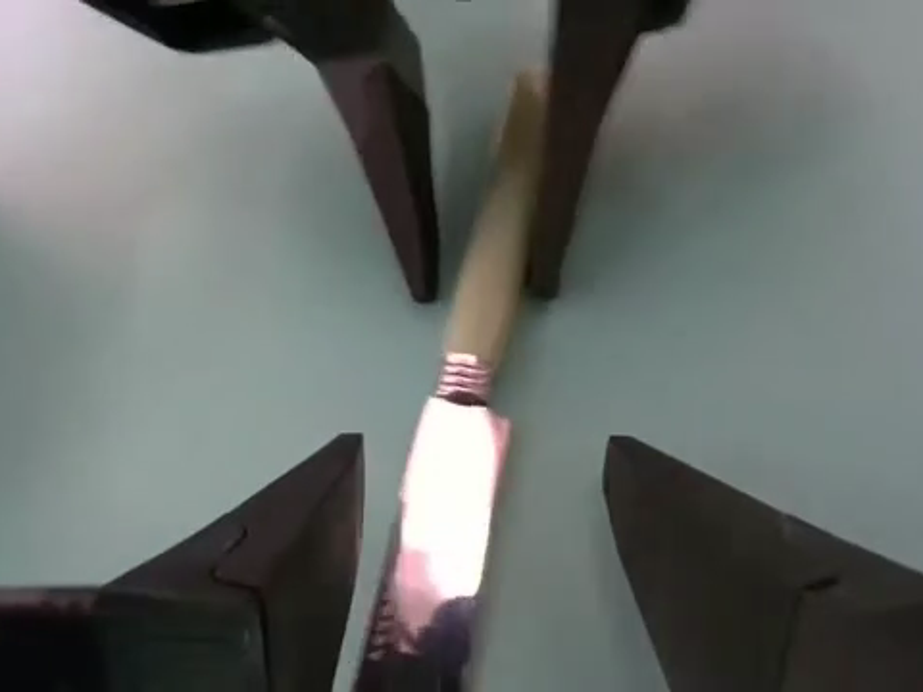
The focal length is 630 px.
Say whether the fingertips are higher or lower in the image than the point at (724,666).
higher
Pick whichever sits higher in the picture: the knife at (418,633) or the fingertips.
the fingertips
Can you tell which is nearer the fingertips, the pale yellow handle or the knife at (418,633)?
the knife
